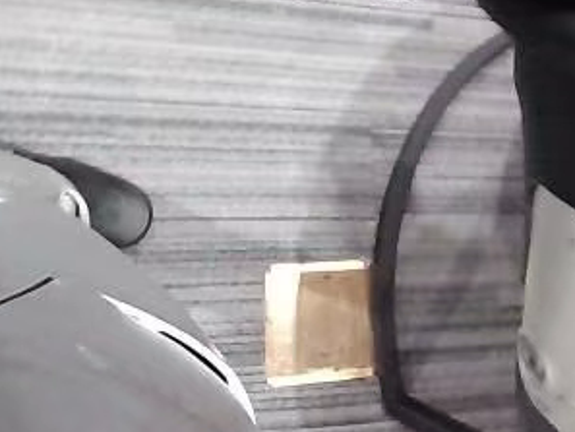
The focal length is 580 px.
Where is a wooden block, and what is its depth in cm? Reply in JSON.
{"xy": [318, 326], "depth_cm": 56.8}
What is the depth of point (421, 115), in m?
0.644
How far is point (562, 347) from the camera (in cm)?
8.5
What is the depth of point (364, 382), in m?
0.569
